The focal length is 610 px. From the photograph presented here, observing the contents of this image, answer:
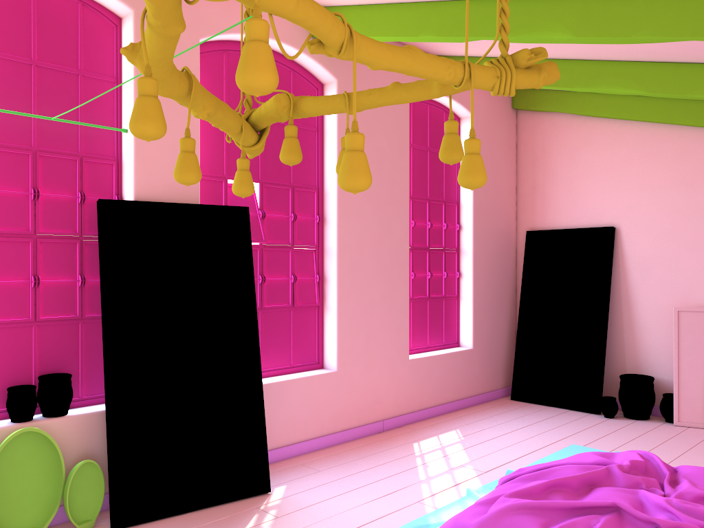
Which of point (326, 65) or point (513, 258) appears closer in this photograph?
point (326, 65)

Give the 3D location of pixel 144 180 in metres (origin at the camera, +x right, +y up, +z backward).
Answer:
(-1.53, 0.67, -4.51)

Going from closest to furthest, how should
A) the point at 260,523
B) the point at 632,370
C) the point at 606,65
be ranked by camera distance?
the point at 260,523 < the point at 606,65 < the point at 632,370

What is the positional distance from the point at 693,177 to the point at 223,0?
264 inches

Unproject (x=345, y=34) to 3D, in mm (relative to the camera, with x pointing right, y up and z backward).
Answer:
(-19, 684, -1766)

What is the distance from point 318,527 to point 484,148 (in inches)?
207

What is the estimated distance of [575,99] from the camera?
7.54 m

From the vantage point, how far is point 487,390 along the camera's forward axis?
7798 millimetres

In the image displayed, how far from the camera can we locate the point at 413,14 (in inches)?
189

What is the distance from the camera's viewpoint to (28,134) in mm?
4153

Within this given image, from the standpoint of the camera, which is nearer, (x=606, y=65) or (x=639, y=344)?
(x=606, y=65)

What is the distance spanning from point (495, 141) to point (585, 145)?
110 centimetres

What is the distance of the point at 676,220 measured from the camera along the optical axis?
687 cm

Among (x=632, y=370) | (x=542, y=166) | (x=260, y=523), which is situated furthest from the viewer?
(x=542, y=166)

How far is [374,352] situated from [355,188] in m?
4.67

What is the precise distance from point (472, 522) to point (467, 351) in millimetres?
4168

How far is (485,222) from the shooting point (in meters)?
7.74

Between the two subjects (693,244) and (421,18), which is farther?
(693,244)

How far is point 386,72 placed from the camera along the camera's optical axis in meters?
6.39

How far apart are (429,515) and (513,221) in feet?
16.1

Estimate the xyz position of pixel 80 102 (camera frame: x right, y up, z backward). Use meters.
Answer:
(-1.95, 1.21, -4.39)

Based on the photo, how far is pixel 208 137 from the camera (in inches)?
202

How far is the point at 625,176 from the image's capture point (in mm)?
7256
